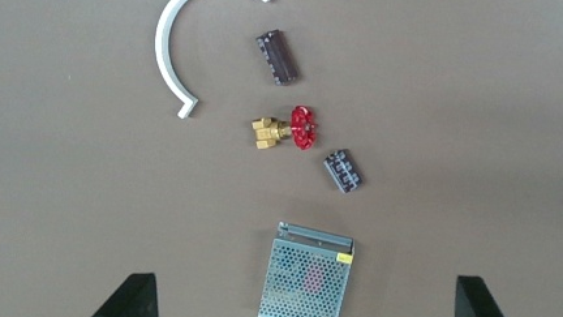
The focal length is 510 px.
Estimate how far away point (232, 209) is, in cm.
64.8
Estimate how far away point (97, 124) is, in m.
0.636
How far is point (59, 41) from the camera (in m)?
0.621
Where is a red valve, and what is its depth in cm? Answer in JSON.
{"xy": [303, 125], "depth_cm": 58.5}
